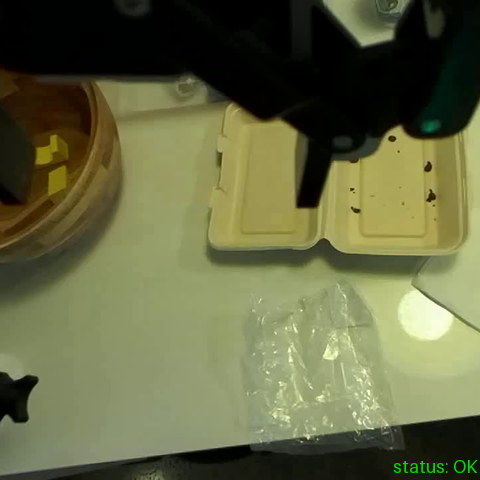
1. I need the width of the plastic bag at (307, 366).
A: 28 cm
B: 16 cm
B
